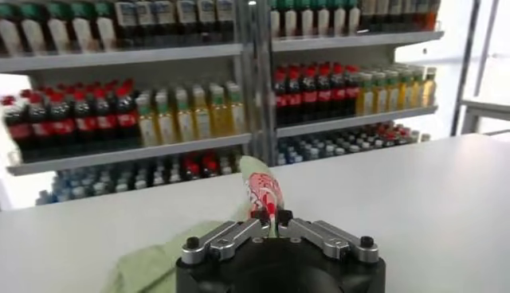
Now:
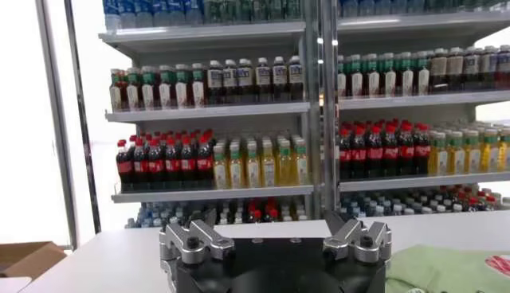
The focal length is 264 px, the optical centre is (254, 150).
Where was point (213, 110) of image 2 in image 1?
[132, 54]
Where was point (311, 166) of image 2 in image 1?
[247, 113]
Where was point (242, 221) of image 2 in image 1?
[179, 178]
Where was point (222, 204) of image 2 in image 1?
[156, 162]
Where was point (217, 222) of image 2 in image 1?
[151, 182]
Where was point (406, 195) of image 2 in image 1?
[336, 136]
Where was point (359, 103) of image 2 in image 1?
[293, 44]
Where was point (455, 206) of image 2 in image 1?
[376, 142]
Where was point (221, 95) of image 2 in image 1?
[138, 35]
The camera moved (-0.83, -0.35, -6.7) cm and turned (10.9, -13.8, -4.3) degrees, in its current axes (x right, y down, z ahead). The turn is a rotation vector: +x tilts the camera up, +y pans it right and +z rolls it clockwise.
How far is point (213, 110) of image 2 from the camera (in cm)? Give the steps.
Match in image 1: (132, 54)
Lens distortion: small
Without the rotation = (132, 54) rotated by (-10.9, 13.8, 4.3) degrees = (211, 107)
Shift in y = 107 - 110 = -3 px, too small to triangulate
Depth by eye: about 112.6 cm
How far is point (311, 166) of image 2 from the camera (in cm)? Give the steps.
Match in image 1: (247, 113)
Lens distortion: small
Without the rotation = (247, 113) rotated by (-10.9, 13.8, 4.3) degrees = (312, 165)
Shift in x = 312 - 311 = 1 px, too small to triangulate
Depth by eye: about 115.7 cm
